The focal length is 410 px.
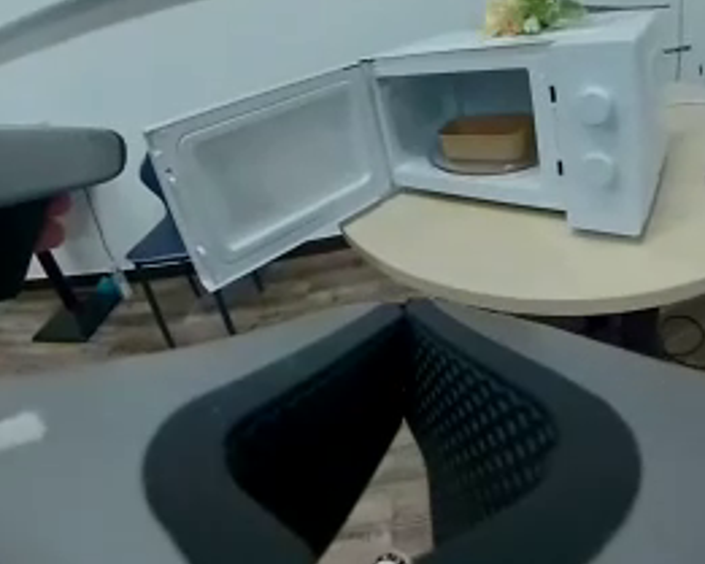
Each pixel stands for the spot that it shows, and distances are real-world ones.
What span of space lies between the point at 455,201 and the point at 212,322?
1.48 meters

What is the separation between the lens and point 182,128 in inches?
19.50

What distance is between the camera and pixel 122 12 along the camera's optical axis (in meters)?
1.48

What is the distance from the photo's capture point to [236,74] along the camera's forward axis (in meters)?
1.61

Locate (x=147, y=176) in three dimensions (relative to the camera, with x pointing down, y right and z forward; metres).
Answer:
(-0.423, -0.955, 1.785)

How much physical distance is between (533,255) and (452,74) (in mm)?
486

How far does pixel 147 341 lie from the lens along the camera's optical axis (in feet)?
6.33

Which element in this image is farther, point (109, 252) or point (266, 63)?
point (109, 252)

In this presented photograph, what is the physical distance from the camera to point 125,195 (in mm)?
2007

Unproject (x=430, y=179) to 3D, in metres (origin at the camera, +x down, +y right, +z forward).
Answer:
(-0.167, 0.131, 0.666)

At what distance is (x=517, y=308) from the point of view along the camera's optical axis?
46.3 centimetres

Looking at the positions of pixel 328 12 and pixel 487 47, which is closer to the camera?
pixel 487 47

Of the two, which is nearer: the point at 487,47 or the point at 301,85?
the point at 487,47

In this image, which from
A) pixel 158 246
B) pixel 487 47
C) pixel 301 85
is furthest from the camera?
pixel 158 246

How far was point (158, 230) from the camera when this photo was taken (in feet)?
5.89

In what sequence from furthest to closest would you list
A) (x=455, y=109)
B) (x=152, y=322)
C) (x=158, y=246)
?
1. (x=152, y=322)
2. (x=158, y=246)
3. (x=455, y=109)

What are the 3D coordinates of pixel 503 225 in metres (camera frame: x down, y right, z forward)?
(-0.073, 0.218, 0.573)

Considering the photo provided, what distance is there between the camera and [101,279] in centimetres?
228.5

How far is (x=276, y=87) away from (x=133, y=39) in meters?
1.56

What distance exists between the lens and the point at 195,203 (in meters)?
0.54

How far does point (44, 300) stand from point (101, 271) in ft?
1.65

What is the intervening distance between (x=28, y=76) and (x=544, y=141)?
244.1cm

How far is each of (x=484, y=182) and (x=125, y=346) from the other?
1.90 meters
